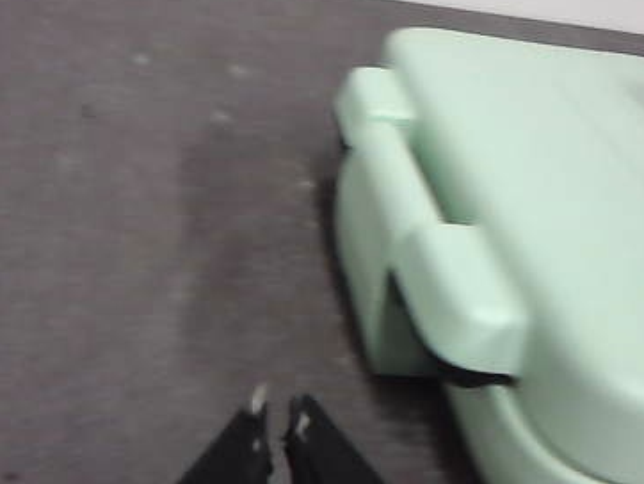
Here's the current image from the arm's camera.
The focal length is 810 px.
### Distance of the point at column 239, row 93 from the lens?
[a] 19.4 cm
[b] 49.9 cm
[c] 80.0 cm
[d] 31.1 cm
[b] 49.9 cm

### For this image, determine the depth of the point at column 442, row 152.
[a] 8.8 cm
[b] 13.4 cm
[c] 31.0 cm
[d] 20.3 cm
[c] 31.0 cm

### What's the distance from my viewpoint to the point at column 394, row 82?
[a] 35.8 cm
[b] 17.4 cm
[a] 35.8 cm

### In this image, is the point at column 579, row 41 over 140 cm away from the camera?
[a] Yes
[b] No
[b] No

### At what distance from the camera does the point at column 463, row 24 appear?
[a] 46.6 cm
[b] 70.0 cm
[b] 70.0 cm

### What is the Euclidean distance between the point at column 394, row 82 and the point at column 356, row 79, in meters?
0.017 m

